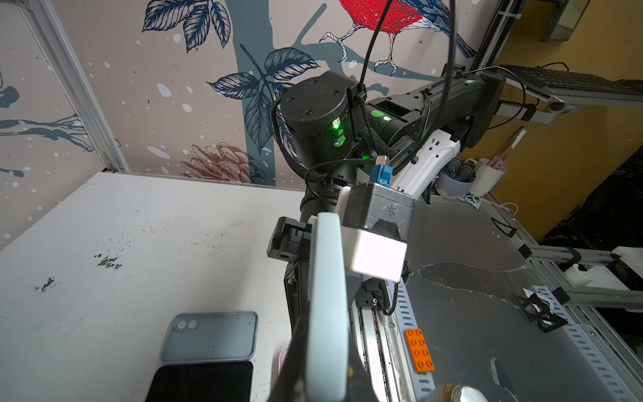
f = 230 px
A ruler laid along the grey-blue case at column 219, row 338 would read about 15.2 cm.
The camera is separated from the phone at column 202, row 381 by 35.0 cm.
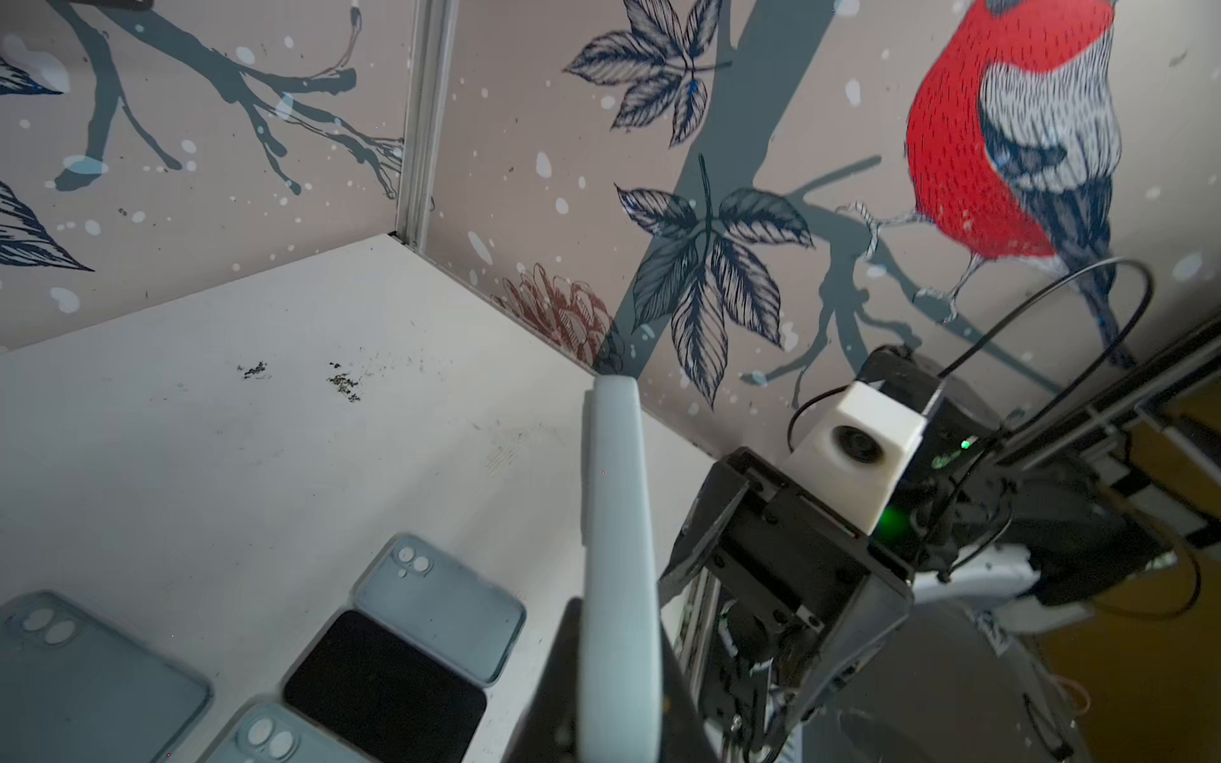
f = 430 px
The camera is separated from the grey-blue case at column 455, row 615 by 41.0 cm.
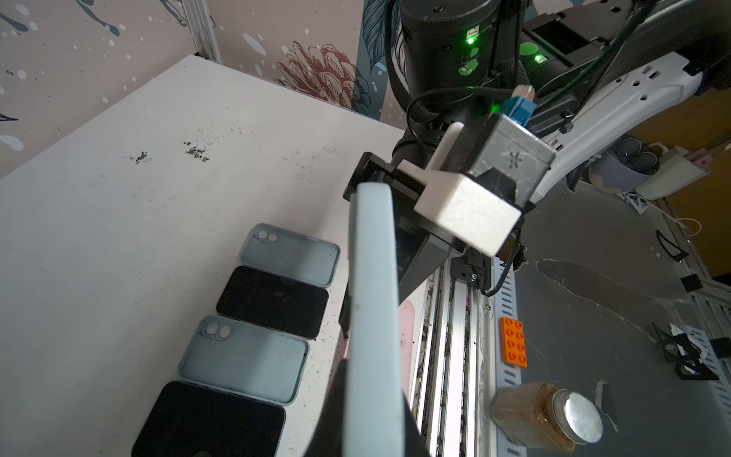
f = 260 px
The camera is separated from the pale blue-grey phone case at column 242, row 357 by 33.6 cm.
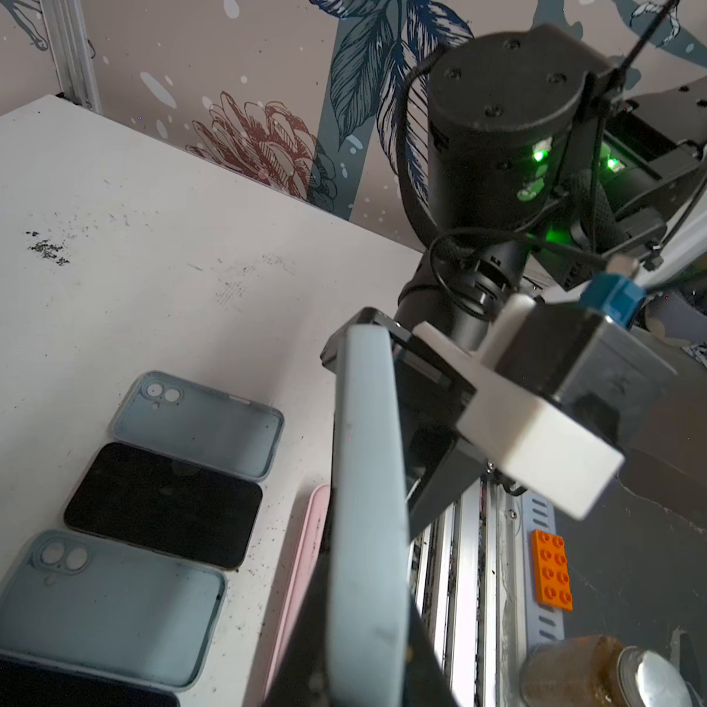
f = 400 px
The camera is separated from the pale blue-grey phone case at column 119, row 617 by 29.4 cm.
